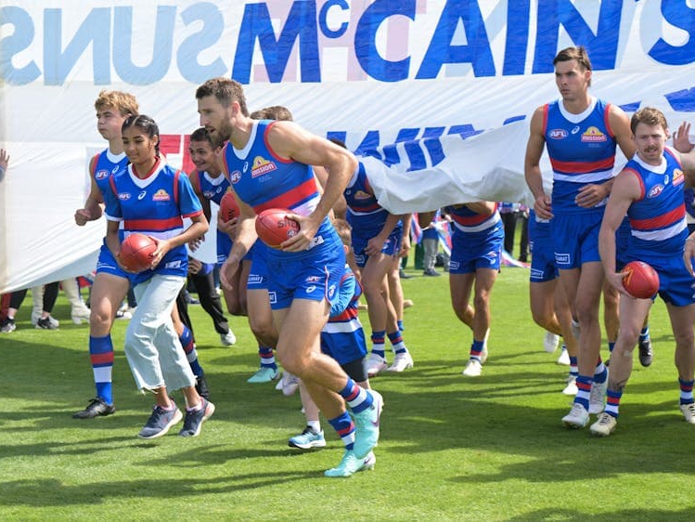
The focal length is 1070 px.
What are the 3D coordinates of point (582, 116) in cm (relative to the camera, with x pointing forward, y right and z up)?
(715, 156, 96)

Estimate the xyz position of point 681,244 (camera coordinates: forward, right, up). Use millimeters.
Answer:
(6933, 2154, 105)

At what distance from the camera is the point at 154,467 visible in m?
5.82

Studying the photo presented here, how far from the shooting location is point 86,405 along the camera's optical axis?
7743mm

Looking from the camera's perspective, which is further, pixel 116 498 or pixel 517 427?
pixel 517 427

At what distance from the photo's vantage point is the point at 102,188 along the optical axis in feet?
23.4

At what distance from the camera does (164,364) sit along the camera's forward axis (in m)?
6.63

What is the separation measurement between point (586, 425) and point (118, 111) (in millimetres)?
3744

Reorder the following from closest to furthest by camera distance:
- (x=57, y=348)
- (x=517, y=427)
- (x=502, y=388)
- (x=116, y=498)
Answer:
(x=116, y=498)
(x=517, y=427)
(x=502, y=388)
(x=57, y=348)

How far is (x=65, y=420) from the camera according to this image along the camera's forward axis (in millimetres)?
7164

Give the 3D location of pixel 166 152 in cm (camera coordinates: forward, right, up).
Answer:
(1106, -189, 113)

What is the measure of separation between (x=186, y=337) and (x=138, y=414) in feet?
2.06

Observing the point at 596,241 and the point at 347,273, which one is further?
the point at 596,241

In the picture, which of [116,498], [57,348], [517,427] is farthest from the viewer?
[57,348]

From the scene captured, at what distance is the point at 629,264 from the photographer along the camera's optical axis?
21.7 ft

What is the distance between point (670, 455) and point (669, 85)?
396 cm

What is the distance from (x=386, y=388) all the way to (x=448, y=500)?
333 centimetres

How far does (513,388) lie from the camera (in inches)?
334

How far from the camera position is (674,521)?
15.8 ft

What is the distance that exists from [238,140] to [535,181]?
268 cm

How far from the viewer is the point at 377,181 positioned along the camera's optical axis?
9.26 m

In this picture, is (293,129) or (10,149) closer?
(293,129)

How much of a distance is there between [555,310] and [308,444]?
9.17 ft
